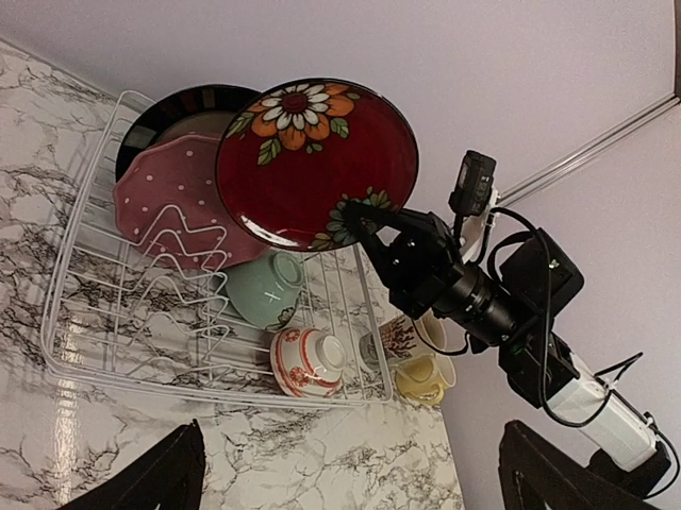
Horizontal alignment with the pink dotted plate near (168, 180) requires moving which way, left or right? left
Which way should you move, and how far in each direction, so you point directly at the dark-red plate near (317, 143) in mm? left: 25 millimetres, then up: 59 millimetres
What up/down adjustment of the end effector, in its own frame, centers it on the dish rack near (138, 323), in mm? down: 114 millimetres
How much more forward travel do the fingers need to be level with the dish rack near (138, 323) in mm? 217 millimetres
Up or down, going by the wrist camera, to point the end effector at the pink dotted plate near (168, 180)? up
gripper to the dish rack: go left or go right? left
